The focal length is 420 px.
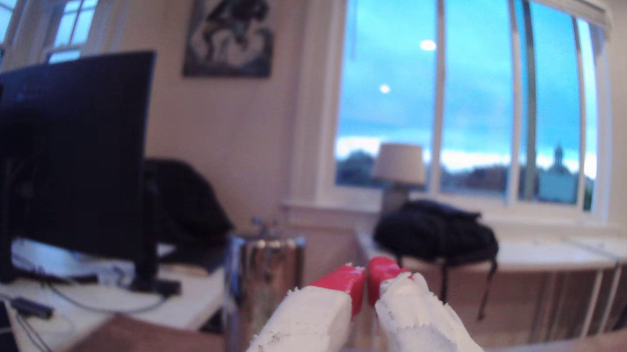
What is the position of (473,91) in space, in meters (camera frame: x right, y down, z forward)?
(0.705, -0.384, 1.693)

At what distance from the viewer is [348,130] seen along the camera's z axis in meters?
1.706

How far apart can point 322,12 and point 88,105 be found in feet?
4.145

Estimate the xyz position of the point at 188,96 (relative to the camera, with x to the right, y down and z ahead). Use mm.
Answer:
(-537, -344, 1685)

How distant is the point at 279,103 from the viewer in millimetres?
1670

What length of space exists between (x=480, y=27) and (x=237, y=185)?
131.0 centimetres

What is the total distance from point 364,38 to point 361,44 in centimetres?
3.0

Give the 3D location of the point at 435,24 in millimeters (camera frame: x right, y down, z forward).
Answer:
(542, -688, 1683)

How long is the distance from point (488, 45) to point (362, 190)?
0.902 m

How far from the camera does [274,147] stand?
1.676m

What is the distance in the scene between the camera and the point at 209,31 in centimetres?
167.6

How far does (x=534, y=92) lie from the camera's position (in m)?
1.677

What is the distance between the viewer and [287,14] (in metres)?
1.659

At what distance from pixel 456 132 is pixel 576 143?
0.687m

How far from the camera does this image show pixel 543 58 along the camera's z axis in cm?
166.8

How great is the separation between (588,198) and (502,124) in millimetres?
642

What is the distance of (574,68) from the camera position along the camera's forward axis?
1.658 metres

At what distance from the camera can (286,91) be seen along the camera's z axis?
166.7 cm
